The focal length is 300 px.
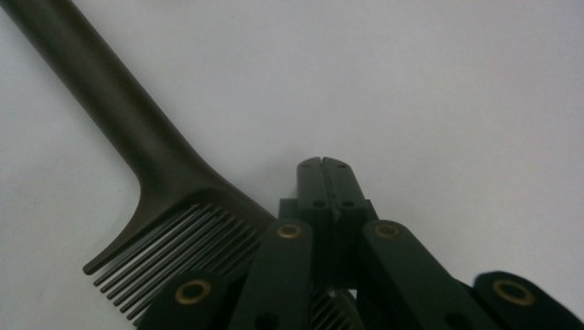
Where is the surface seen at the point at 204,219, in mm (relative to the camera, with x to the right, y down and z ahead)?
(-23, 14, 78)

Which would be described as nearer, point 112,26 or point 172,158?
point 172,158

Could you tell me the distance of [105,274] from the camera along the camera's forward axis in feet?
0.29

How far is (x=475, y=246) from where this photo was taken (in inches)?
4.81

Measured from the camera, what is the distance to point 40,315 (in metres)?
0.09

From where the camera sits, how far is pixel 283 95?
12.4cm

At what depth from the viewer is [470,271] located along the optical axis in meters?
0.12

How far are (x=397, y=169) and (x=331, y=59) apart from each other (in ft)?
0.19

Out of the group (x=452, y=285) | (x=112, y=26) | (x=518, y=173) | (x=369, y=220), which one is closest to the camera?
(x=452, y=285)

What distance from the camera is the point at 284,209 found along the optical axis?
81mm

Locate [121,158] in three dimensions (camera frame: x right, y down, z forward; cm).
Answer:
(-4.7, -0.2, 8.2)

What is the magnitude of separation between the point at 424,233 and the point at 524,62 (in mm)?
121

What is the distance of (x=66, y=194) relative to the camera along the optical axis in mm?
96

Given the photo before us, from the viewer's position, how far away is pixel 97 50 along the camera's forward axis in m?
0.08

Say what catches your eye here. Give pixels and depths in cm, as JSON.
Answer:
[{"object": "dark comb", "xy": [139, 131], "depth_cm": 8.0}]

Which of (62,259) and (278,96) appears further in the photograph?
(278,96)

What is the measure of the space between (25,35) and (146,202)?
3.09 inches
